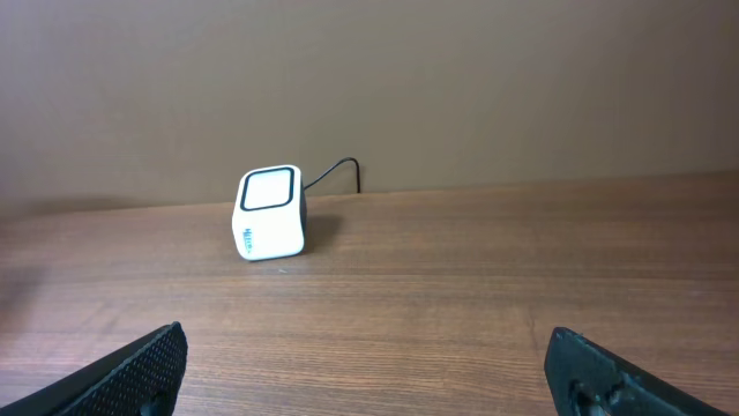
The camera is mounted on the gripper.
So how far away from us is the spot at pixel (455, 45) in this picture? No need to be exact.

Around 52 centimeters.

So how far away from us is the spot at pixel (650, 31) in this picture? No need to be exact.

Around 48 centimeters.

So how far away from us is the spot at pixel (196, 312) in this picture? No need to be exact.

Around 42 centimeters.

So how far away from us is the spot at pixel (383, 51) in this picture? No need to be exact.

Around 54 centimeters.

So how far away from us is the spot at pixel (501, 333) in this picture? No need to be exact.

Around 33 centimeters.

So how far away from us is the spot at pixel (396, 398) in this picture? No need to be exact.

Around 29 centimeters.

